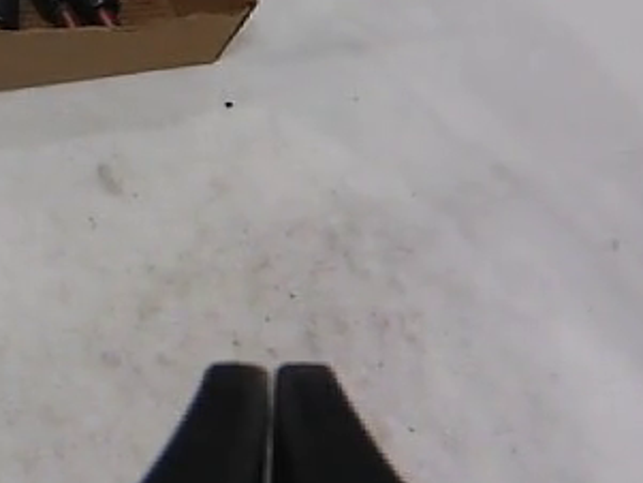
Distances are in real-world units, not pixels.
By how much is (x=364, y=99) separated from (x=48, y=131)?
0.178 m

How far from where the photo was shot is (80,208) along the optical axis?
1.323 feet

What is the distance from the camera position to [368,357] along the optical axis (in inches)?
17.01

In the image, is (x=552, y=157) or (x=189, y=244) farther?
(x=552, y=157)

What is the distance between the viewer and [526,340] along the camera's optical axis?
48.6 centimetres

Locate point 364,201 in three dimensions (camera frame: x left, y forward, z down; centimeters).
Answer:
(-2.0, 48.8, -1.8)

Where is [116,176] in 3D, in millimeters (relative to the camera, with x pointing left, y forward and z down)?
(83, 422, -26)

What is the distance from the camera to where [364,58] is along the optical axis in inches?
21.90

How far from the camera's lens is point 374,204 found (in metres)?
0.491

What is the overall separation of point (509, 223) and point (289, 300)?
151 mm

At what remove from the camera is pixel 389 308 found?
0.455 meters

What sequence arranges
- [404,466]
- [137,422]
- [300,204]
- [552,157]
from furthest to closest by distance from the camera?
[552,157] → [300,204] → [404,466] → [137,422]

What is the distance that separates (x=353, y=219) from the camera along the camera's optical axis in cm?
47.7

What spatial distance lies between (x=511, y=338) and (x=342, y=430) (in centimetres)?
39.0

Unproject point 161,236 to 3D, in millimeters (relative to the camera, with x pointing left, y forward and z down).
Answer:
(64, 416, -2)

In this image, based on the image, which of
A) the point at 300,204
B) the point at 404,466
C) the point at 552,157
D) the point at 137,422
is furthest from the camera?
the point at 552,157

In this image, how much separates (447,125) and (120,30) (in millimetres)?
202

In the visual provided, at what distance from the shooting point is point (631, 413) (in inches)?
19.32

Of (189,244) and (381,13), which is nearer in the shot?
(189,244)

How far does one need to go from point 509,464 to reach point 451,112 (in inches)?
8.07

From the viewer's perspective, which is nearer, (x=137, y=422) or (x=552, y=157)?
(x=137, y=422)

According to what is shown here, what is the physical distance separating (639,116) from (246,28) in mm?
273

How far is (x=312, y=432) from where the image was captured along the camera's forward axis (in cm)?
10.0
